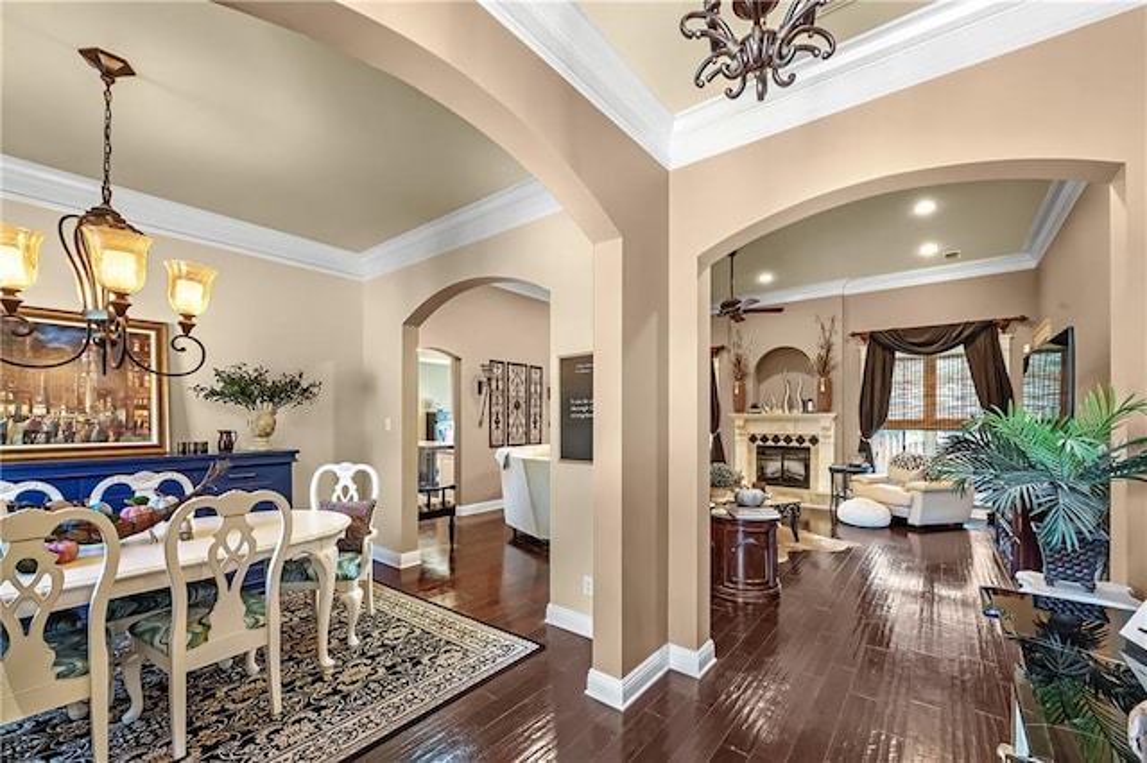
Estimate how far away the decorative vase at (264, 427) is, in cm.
416.8
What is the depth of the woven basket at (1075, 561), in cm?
165.2
